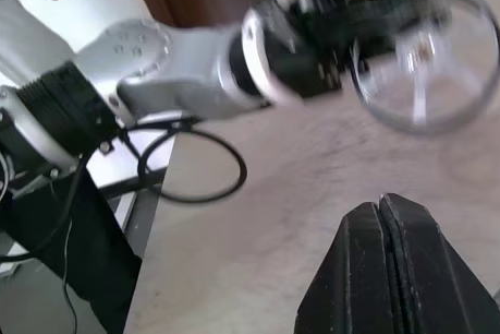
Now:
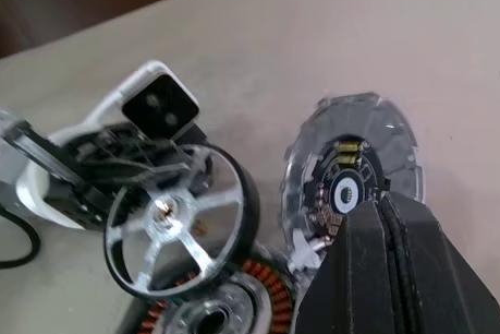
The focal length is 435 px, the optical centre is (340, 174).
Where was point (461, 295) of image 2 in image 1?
on the gripper
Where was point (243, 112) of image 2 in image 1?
[418, 176]
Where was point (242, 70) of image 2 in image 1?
[422, 119]
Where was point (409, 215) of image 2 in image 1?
on the gripper
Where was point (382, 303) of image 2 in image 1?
on the gripper
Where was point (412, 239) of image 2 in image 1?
on the gripper
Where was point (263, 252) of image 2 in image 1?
out of view
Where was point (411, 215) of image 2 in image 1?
on the gripper
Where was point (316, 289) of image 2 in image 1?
on the gripper
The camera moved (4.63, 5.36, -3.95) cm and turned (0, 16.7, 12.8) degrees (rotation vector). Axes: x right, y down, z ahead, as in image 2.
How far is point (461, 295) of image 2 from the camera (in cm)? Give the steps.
Same point in image 1: it moves with the camera, so can't triangulate
Estimated depth ≈ 6.5 cm
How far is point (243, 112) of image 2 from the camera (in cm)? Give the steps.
Same point in image 1: (418, 176)
Lens distortion: small
With the camera's turn undone = (418, 176) rotated by (0, -16.7, -12.8) degrees = (290, 173)
Disparity in y = 173 − 112 = 61 px
Pixels from centre = 173 − 174 = -1 px
Depth = (focal length × move down − pixels from centre × move ahead) / disparity = (435 × 5.36 − (-1) × (-3.95)) / 61 = (2331.6 − 3.95) / 61 = 2327.65 / 61 = 38.2 cm
